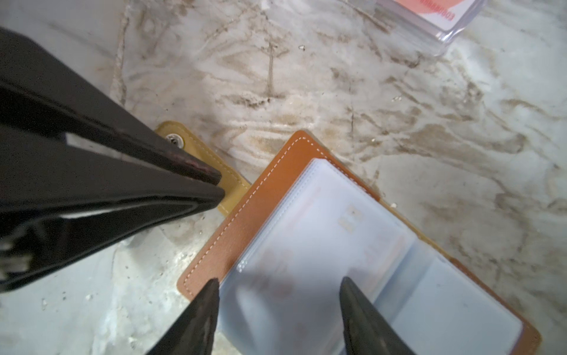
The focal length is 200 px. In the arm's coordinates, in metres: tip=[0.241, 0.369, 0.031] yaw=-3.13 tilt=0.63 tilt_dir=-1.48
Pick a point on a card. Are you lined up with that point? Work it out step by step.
Card: at (349, 215)
Going straight down, the gripper lands at: (277, 285)
Offset right in the picture ≈ 0.036 m
Offset up in the picture ≈ 0.032 m
Picture right, in the arm's axes = (cos(yaw), sin(yaw)) = (cos(-3.13), sin(-3.13)) = (-1.000, -0.012)
Picture up, in the arm's axes = (-sin(yaw), cos(yaw)) = (0.012, -1.000)
Move = offset right × picture right + offset up × picture up = 0.036 × (-1.000, -0.012) + 0.032 × (0.012, -1.000) = (-0.036, -0.032) m
Target = tip + move = (0.241, 0.369) + (-0.036, -0.032) = (0.205, 0.337) m
Length of the move = √((-0.036)² + (-0.032)²) = 0.048 m
Lined up (within 0.02 m)? 0.048 ≥ 0.02, so no
